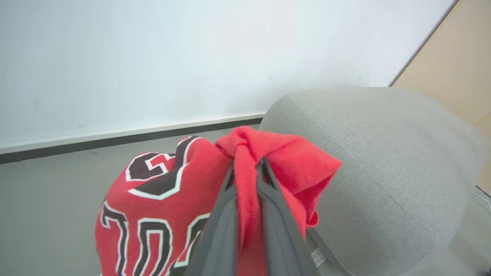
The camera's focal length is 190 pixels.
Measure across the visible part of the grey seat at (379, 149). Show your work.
True size ≈ 50.0 cm
Endpoints: (344, 87), (437, 249)
Size in pixels = √((437 - 344)² + (249 - 87)²) = 187 px
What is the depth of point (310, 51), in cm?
80.6
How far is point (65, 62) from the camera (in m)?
0.433
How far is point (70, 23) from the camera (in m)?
0.390
